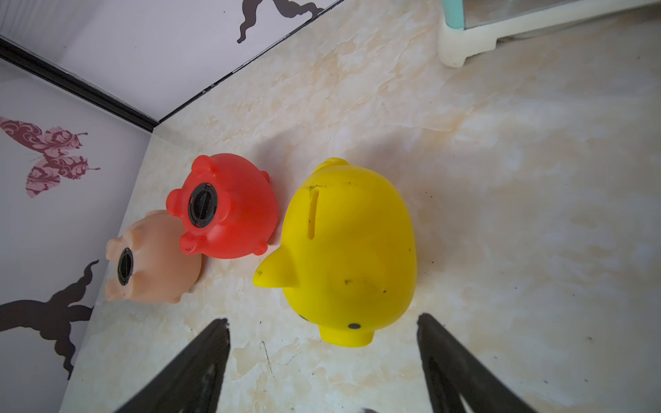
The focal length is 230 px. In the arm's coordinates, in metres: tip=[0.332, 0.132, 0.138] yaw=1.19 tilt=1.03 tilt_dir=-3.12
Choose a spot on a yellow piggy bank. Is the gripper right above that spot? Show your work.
Yellow piggy bank: at (341, 265)
Spot straight below the gripper: (373, 327)
Error right in the image: about -0.005 m
Error up in the image: about 0.029 m
Image right, in the arm's axes = (cos(yaw), sin(yaw)) = (cos(1.19), sin(1.19)) = (0.372, 0.928)
Image up, in the arm's axes = (-sin(yaw), cos(yaw)) = (-0.928, 0.372)
Move = error right * image right + error up * image up = -0.005 * (0.372, 0.928) + 0.029 * (-0.928, 0.372) = (-0.029, 0.006) m
New position = tip + move = (0.332, 0.132) + (-0.029, 0.006) = (0.303, 0.138) m
Length of the move = sqrt((-0.029)^2 + 0.006^2) = 0.030 m
Lined up (within 0.02 m)? 0.030 >= 0.02, so no
